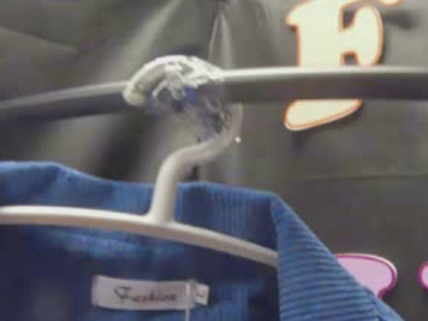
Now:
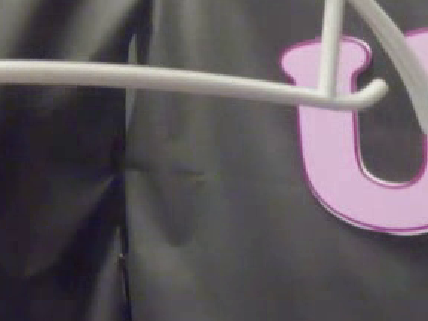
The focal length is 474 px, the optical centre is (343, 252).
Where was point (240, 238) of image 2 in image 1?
out of view
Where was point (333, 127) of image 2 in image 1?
out of view
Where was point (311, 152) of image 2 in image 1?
out of view
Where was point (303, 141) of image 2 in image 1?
out of view
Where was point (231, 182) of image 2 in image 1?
out of view
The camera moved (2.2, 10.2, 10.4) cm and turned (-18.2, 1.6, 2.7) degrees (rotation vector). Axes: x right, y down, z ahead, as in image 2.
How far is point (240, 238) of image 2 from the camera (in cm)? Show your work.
Same point in image 1: out of view, so can't triangulate
Estimated depth ~ 69.8 cm
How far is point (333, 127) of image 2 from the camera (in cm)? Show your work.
Same point in image 1: out of view, so can't triangulate
Estimated depth ~ 60.8 cm
